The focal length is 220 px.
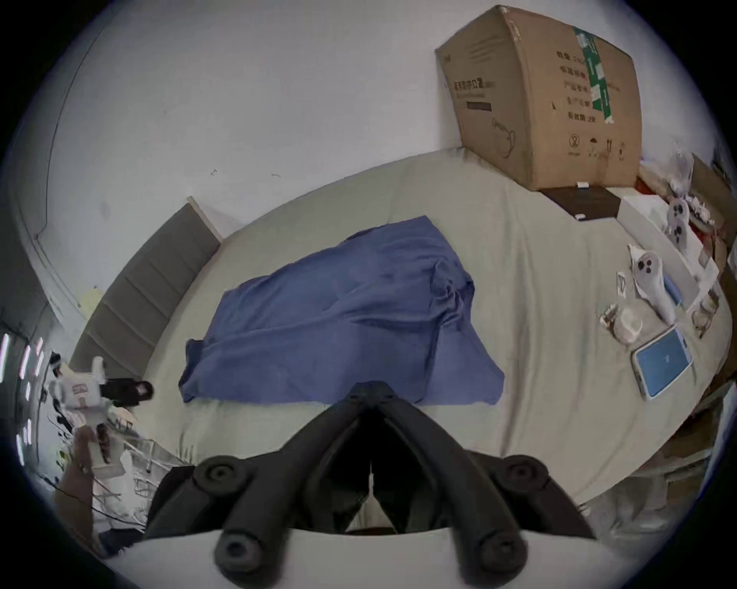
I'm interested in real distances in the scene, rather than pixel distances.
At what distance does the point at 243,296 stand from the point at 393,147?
90.2 cm

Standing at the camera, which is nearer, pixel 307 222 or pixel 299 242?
pixel 299 242

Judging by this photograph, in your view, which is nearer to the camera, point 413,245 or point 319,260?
point 413,245

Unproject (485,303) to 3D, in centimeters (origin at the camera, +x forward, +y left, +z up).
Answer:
(28.0, -16.5, -1.3)

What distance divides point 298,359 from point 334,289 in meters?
0.142

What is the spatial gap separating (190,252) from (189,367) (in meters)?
0.915

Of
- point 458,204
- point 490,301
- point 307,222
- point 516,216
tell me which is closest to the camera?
point 490,301

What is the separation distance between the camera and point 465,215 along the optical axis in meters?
0.428

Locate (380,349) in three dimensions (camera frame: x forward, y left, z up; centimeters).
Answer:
(28.2, -1.7, -7.2)

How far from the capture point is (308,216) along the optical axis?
0.757 meters

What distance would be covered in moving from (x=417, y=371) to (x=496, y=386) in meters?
0.096

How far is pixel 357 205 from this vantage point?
0.655m

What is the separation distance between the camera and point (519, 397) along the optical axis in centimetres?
18.6

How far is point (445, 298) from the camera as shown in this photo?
11.58 inches

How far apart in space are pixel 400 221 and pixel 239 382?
46.2 cm

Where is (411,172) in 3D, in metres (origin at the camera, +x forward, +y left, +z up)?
(0.718, -0.159, 0.453)

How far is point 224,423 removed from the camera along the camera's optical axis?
28.9 centimetres

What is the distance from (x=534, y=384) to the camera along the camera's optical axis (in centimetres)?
18.7

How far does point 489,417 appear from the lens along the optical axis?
0.188m

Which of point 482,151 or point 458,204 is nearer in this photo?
point 458,204

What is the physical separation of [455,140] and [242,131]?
3.440ft

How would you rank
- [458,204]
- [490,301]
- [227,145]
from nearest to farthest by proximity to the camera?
[490,301], [458,204], [227,145]

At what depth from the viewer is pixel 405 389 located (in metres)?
0.238
